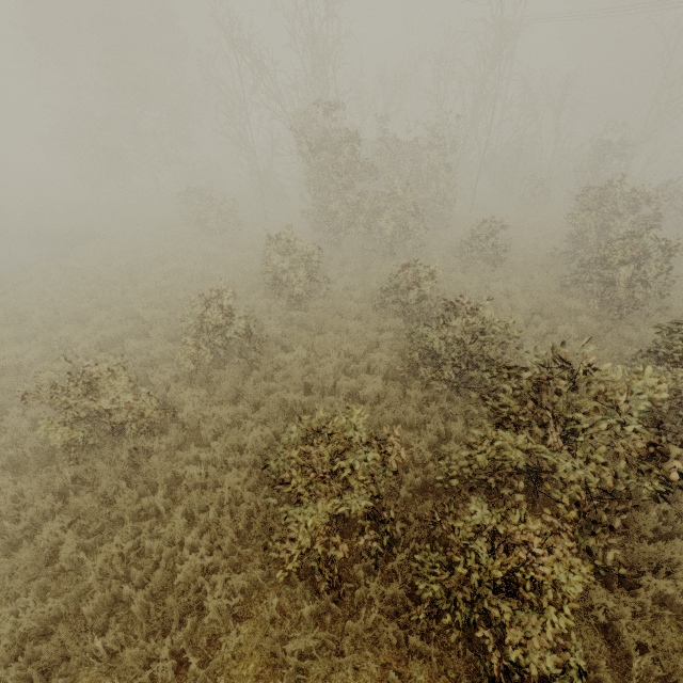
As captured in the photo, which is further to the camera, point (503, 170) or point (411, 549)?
point (503, 170)

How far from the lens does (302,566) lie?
16.9 ft

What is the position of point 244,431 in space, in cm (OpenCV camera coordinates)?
(-207, 193, 732)

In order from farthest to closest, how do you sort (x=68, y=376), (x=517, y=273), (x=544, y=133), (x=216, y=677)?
1. (x=544, y=133)
2. (x=517, y=273)
3. (x=68, y=376)
4. (x=216, y=677)

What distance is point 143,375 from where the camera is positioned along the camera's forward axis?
352 inches

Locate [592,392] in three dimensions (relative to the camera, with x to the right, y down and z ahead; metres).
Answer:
(3.50, 0.71, 4.76)

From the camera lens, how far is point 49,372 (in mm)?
6266

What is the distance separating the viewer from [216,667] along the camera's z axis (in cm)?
434

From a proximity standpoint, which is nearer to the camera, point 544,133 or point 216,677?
point 216,677

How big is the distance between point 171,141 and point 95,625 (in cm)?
2880

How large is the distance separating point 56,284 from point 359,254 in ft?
42.4

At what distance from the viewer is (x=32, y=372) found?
29.2 ft

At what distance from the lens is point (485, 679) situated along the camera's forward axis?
3793mm

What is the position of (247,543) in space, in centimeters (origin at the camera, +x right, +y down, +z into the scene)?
(-155, 332, 561)

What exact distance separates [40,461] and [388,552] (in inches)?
279

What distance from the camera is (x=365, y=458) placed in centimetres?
428

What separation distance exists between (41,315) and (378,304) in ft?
36.6

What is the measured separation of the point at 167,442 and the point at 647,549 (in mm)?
8231

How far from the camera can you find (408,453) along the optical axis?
4.64 metres

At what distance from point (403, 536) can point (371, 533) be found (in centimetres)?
75

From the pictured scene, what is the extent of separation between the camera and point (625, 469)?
200 inches

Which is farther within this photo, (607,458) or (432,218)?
(432,218)

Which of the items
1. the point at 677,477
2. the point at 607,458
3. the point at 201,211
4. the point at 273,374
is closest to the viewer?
the point at 677,477
